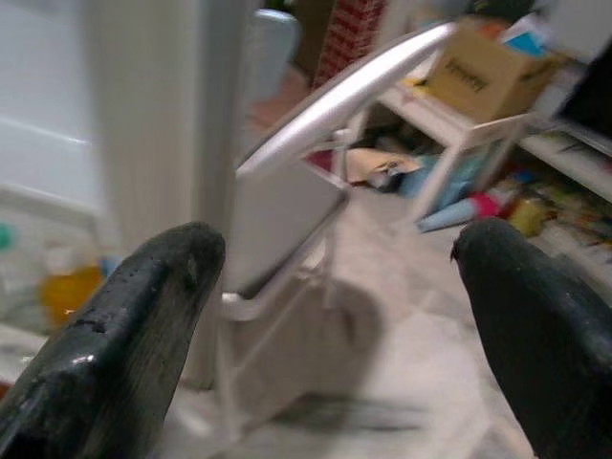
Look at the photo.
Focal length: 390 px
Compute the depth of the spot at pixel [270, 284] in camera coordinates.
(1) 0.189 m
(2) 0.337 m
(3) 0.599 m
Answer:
3
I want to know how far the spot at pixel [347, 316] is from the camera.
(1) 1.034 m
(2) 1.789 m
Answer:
1
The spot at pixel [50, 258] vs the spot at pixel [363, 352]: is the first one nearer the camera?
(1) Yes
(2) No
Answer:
1
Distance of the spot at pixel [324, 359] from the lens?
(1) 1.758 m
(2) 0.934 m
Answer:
2
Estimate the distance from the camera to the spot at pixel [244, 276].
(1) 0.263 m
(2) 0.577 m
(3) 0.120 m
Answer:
2
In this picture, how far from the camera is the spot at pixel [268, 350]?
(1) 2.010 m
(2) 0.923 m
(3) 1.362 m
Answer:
2
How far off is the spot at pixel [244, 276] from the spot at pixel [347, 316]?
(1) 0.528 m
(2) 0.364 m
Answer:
1
